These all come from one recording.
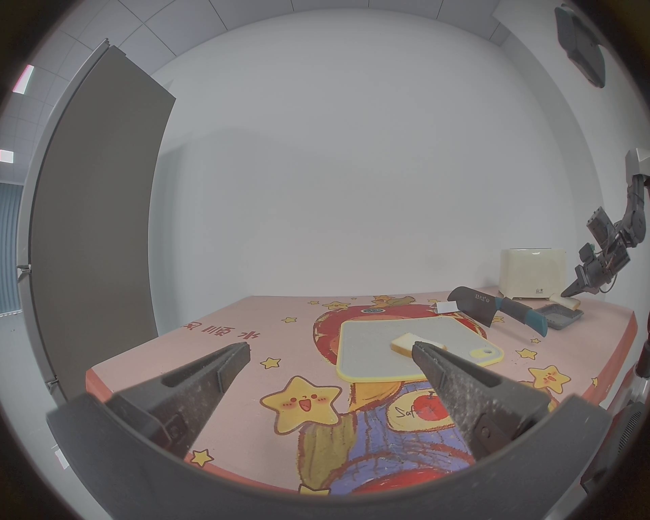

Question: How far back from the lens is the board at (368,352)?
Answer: about 10.0 inches

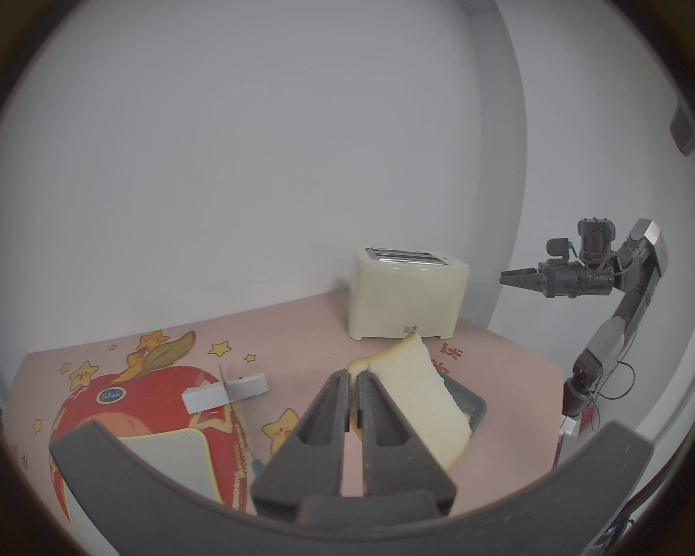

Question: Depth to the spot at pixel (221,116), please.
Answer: about 8.7 inches

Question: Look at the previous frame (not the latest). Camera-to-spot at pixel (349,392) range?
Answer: about 6.8 inches

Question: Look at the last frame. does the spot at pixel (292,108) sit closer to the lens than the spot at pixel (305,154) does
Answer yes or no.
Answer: yes

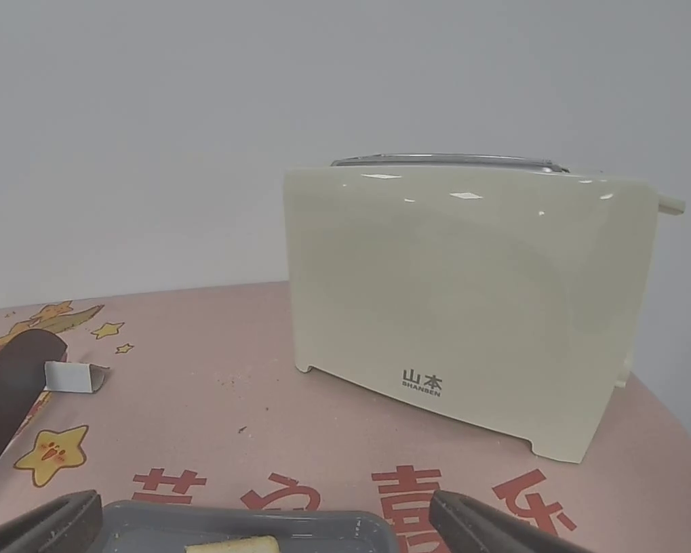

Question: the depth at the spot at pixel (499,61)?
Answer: about 15.8 inches

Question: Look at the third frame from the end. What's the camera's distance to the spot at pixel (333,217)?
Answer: about 25.1 inches

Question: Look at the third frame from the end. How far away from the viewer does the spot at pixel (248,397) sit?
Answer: about 6.2 inches

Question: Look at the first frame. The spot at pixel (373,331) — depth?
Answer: about 12.9 inches

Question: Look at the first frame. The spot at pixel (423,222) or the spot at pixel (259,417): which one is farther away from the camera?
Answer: the spot at pixel (423,222)

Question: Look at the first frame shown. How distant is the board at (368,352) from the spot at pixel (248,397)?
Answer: about 7.1 inches

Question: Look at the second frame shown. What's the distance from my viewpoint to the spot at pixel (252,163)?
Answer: about 11.9 inches

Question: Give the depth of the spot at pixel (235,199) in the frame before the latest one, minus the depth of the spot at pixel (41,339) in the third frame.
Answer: 4.2 inches

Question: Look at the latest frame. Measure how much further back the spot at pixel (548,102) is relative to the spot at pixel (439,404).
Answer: about 7.6 inches

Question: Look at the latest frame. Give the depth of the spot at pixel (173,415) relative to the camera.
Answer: about 8.7 inches

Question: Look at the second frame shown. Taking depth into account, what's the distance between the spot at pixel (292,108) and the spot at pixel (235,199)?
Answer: about 8.2 inches

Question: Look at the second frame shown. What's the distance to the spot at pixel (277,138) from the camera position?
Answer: about 12.0 inches

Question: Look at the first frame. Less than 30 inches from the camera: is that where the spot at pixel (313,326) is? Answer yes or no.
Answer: yes

